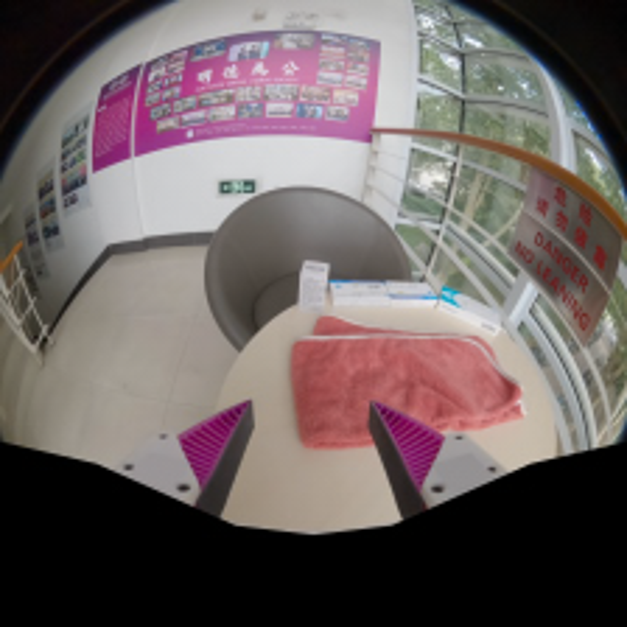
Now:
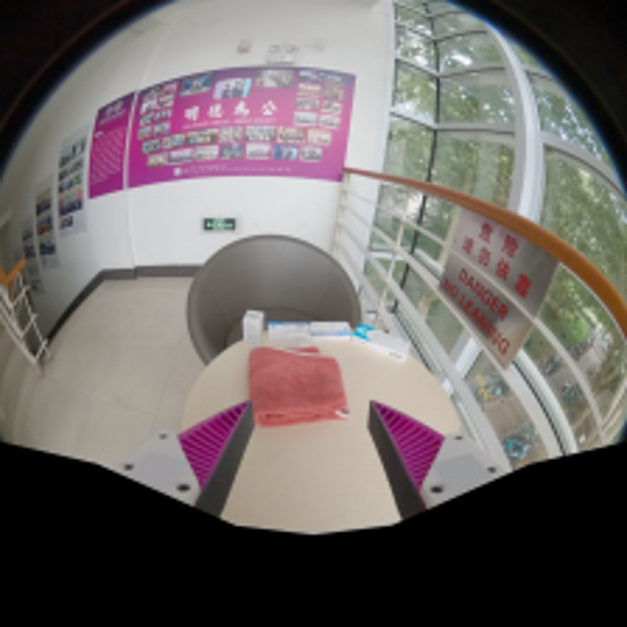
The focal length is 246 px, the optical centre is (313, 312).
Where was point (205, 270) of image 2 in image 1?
[227, 227]
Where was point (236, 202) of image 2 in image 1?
[256, 163]
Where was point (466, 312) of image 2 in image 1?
[543, 280]
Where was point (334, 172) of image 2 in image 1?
[363, 132]
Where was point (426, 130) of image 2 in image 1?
[454, 99]
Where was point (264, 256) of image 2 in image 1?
[298, 210]
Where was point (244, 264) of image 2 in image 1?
[275, 219]
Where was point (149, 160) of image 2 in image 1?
[158, 126]
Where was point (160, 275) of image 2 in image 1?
[173, 245]
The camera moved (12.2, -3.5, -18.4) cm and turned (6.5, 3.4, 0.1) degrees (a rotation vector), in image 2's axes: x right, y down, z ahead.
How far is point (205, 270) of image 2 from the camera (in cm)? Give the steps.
Same point in image 1: (227, 227)
Lens distortion: too large to triangulate
Depth ≈ 104.0 cm
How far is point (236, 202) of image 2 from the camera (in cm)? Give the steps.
Same point in image 1: (256, 163)
Lens distortion: too large to triangulate
Depth ≈ 205.9 cm
